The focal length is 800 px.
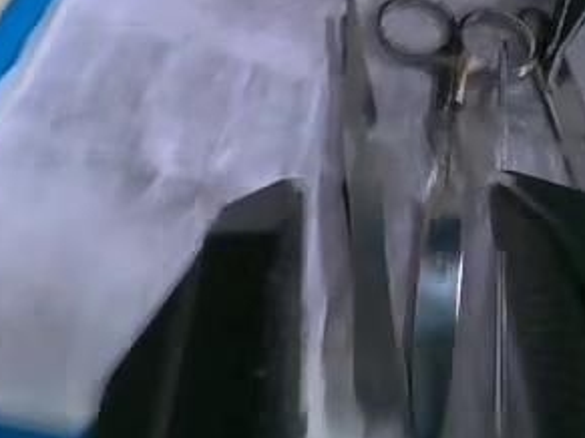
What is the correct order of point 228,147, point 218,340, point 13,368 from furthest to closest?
point 228,147
point 13,368
point 218,340

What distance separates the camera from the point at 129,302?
158 mm

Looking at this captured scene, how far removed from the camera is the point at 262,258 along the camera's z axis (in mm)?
77

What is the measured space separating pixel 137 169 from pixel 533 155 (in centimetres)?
9.1

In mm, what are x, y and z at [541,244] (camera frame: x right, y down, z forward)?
(25, 2, 79)

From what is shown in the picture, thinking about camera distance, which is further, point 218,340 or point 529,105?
point 529,105

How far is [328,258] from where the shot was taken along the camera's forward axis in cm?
16.6

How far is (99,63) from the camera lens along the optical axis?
0.19 meters

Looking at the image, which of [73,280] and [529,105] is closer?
[73,280]

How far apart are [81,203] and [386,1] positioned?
102mm

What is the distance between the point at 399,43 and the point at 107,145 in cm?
8.1

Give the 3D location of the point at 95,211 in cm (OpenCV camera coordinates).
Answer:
(-4.1, -0.2, 16.8)

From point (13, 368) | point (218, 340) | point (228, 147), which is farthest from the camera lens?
point (228, 147)

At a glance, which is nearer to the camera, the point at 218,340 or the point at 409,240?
the point at 218,340

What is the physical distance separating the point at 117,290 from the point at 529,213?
9.7 centimetres

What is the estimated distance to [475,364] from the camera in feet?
0.51

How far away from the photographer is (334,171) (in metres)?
0.18

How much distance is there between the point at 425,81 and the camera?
0.20 metres

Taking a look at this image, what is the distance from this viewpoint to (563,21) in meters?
0.20

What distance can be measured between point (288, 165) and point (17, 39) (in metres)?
0.08

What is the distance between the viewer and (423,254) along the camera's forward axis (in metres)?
0.17

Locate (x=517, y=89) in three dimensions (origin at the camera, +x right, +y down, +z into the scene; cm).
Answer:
(5.7, -3.3, 19.9)

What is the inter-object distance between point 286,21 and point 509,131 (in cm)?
6.5
